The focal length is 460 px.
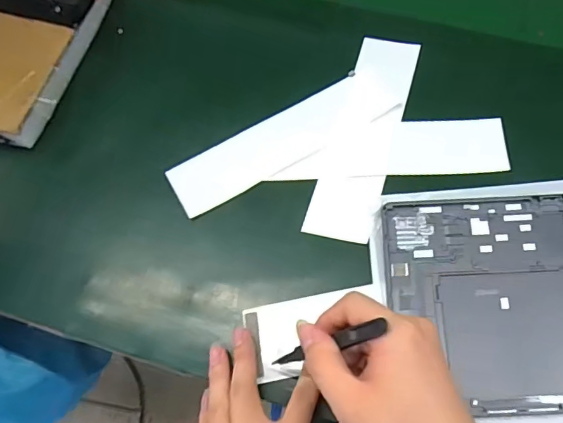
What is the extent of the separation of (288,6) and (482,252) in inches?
14.11

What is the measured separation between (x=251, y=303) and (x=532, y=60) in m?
0.350

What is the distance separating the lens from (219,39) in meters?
0.559

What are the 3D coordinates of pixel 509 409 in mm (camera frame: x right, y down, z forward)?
(158, 139, 297)

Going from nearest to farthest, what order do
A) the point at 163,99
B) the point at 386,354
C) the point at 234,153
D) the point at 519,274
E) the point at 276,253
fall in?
the point at 386,354 < the point at 519,274 < the point at 276,253 < the point at 234,153 < the point at 163,99

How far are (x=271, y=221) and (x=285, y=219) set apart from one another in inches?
0.49

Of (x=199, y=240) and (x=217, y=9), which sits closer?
(x=199, y=240)

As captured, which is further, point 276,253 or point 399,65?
point 399,65

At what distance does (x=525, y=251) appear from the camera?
0.343 m

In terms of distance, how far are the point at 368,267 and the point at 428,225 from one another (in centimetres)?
6.1

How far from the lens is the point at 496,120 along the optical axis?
40.2cm

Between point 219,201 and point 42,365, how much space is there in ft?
1.137

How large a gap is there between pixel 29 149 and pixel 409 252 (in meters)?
0.362

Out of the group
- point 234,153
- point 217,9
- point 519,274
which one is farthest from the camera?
point 217,9

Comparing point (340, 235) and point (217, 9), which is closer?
point (340, 235)

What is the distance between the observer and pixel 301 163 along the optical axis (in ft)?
1.373

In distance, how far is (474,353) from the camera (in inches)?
12.62

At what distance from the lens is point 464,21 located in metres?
0.509

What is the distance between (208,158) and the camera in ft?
1.424

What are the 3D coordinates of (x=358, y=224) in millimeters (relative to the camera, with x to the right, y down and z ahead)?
(65, 11, 380)

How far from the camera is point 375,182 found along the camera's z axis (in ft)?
1.306

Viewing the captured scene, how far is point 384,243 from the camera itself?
365mm

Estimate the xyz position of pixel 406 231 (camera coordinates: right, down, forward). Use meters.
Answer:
(0.103, 0.016, 0.367)
